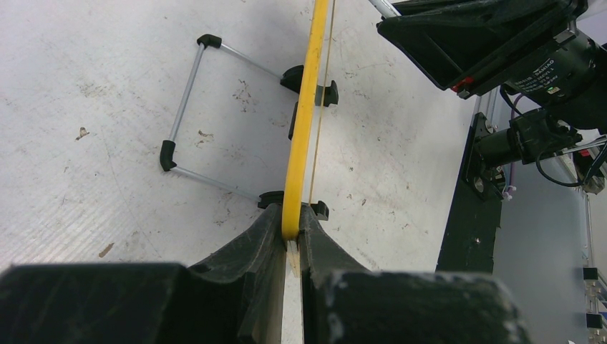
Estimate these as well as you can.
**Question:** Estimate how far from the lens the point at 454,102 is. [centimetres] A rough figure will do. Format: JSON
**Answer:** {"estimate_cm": 60}

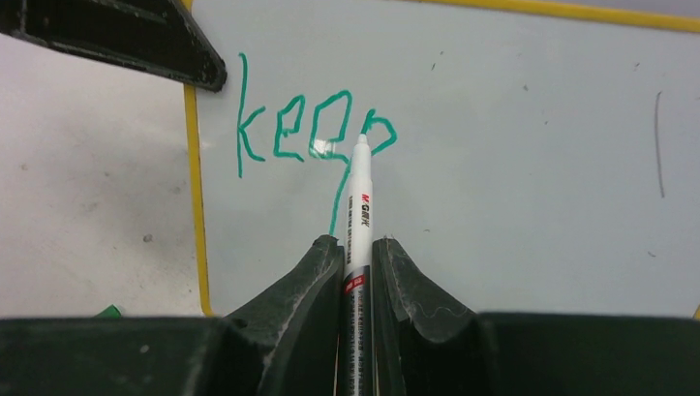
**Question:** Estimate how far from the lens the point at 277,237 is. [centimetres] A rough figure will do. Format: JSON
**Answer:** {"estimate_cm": 25}

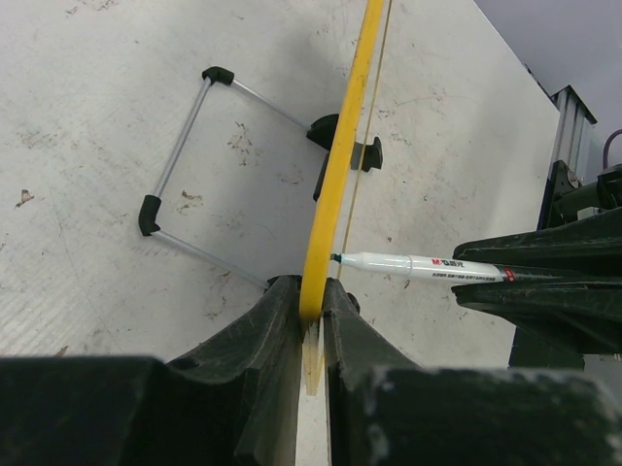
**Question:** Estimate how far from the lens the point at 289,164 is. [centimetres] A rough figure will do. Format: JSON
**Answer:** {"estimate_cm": 36}

